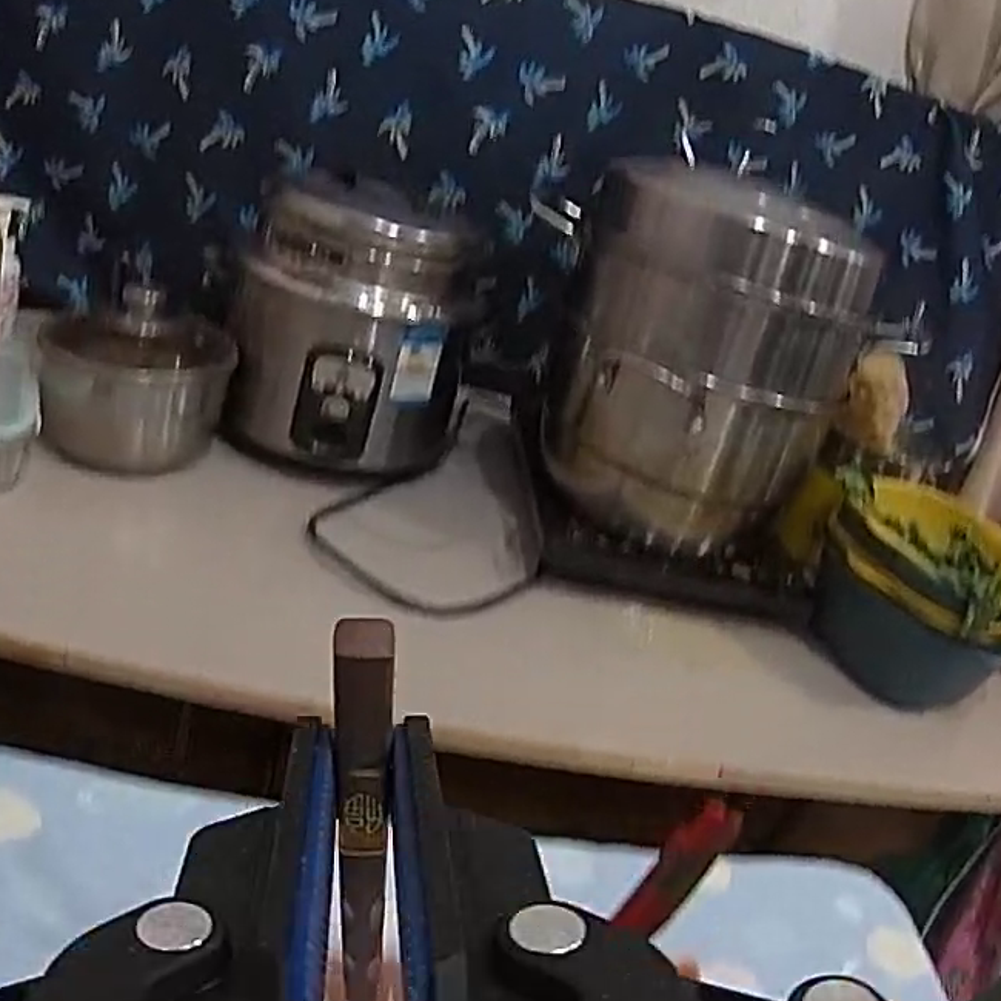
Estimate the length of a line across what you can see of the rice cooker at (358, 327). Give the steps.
Physical span ≈ 21.9 cm
Opposite edges: (234, 304), (464, 347)
Apparent span = √((464 - 234)² + (347 - 304)²) = 234 px
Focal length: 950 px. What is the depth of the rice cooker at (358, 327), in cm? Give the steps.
Distance = focal length · physical span / apparent span = 950 · 21.9 / 234 = 88.9 cm
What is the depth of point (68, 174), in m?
1.089
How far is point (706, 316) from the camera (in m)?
0.725
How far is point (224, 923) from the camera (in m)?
0.081
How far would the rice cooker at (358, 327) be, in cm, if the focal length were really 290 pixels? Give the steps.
Distance = focal length · physical span / apparent span = 290 · 21.9 / 234 = 27.1 cm
